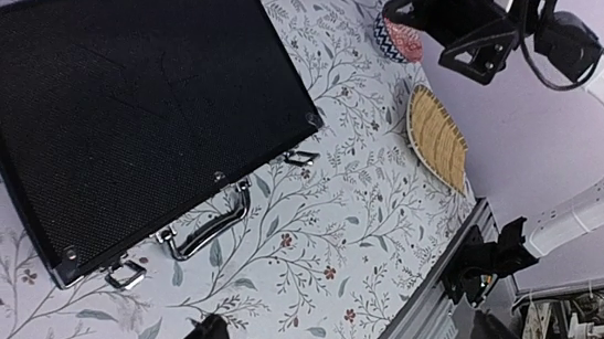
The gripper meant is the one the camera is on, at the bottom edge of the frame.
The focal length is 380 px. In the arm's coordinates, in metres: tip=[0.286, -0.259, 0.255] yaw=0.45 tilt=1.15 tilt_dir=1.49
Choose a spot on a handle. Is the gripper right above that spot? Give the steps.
Handle: pixel (200, 239)
Spot straight below the gripper: (115, 302)
Gap right in the image ≈ 0.072 m
Gap up in the image ≈ 0.070 m
Image right, in the arm's axes = (cos(yaw), sin(yaw)) = (cos(0.45), sin(0.45)) = (0.900, 0.435)
Image up, in the arm's axes = (-sin(yaw), cos(yaw)) = (-0.435, 0.900)
Move = gap right * image right + gap up * image up = 0.072 * (0.900, 0.435) + 0.070 * (-0.435, 0.900) = (0.034, 0.094) m
New position = tip + move = (0.286, -0.259) + (0.034, 0.094) = (0.320, -0.165) m
Distance to move = sqrt(0.034^2 + 0.094^2) = 0.100 m
Lined up (within 0.02 m)? 0.100 >= 0.02, so no
